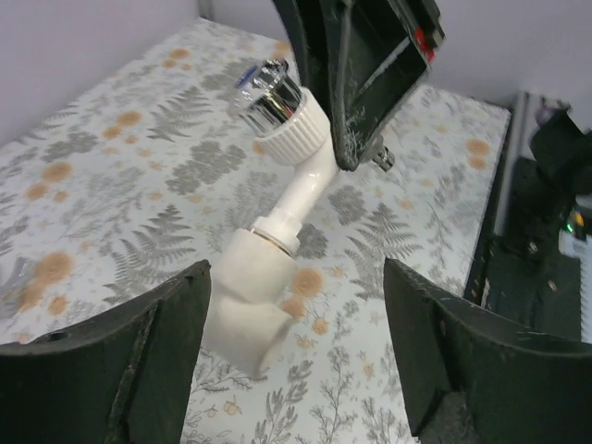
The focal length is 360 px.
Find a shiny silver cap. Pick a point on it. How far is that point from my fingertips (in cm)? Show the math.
Where the fingertips would meet: at (296, 271), depth ≈ 14.9 cm
Shiny silver cap: at (265, 99), depth ≈ 16.6 cm
Forward = object depth - fingertip depth = 16.6 - 14.9 = 1.7 cm
Right of the fingertips ≈ -1.4 cm
Down from the fingertips ≈ -7.6 cm
Distance = sqrt(forward^2 + right^2 + down^2) = sqrt(1.7^2 + (-1.4)^2 + (-7.6)^2) = 7.9 cm
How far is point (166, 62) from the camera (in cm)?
72.1
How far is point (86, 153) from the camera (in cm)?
56.3
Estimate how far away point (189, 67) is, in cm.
71.3
